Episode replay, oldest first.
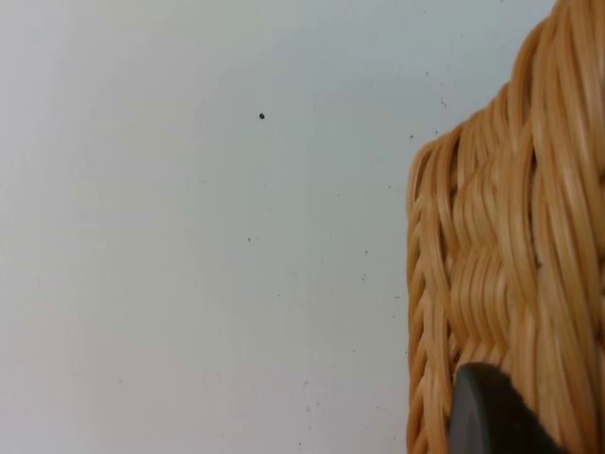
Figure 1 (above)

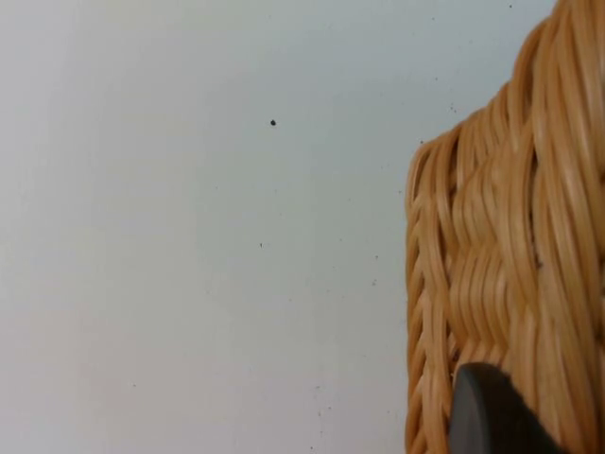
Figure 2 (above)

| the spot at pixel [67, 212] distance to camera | 22.0 cm |
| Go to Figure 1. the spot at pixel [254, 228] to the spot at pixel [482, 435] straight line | 16.4 cm |
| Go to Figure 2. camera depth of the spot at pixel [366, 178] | 26.4 cm |
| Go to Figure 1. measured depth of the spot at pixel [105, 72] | 22.9 cm |
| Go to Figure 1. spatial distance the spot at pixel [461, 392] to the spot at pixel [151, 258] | 14.8 cm |
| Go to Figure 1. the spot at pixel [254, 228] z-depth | 24.3 cm |
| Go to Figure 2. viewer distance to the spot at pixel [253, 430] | 23.5 cm |
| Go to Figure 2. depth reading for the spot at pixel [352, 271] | 25.7 cm |
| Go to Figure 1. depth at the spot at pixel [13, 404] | 20.6 cm |
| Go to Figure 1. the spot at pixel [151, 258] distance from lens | 22.8 cm |
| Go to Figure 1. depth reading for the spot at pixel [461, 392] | 11.2 cm |
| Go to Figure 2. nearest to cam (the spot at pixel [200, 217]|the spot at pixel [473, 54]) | The spot at pixel [200, 217] |
